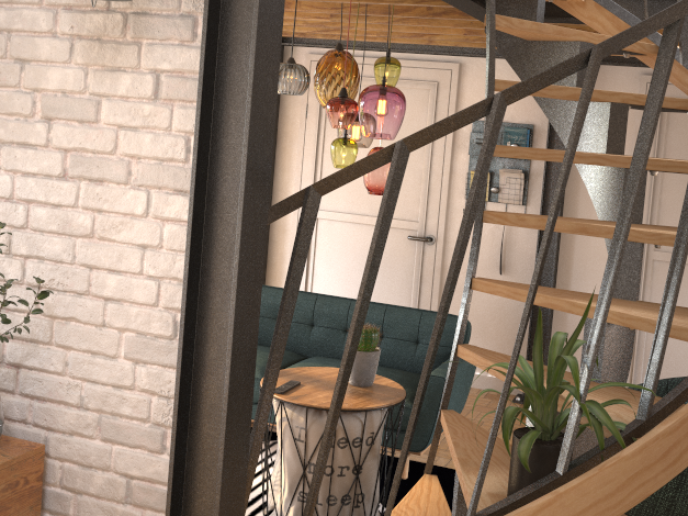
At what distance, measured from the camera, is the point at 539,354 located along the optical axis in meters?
2.53

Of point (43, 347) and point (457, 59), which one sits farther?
point (457, 59)

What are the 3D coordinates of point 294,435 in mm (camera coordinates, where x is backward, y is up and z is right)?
(-4315, -764, -213)

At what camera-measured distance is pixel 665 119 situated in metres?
6.35

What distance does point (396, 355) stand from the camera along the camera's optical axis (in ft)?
18.6

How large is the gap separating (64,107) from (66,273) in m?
0.42

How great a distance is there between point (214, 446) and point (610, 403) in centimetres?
103

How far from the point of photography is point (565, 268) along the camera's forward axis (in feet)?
22.1

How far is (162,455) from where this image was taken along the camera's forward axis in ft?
7.98

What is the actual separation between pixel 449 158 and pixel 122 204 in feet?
15.5

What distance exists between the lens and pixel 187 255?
224 cm

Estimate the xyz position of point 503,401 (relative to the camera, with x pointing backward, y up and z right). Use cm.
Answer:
(-236, -34, 38)

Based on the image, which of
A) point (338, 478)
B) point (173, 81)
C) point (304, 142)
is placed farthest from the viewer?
point (304, 142)

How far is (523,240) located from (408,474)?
2.21 meters

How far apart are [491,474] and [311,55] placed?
4.96 meters

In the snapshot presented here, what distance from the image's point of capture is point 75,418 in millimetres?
2515

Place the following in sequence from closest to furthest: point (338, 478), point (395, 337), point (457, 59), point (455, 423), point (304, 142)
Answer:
1. point (455, 423)
2. point (338, 478)
3. point (395, 337)
4. point (457, 59)
5. point (304, 142)

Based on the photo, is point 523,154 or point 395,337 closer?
point 523,154

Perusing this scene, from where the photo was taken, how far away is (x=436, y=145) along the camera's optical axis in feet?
22.8

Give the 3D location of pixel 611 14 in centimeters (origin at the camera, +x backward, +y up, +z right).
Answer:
(-409, 105, 116)

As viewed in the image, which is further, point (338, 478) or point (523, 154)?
point (338, 478)

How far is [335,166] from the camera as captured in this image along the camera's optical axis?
4.52m

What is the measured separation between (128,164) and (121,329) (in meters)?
0.41
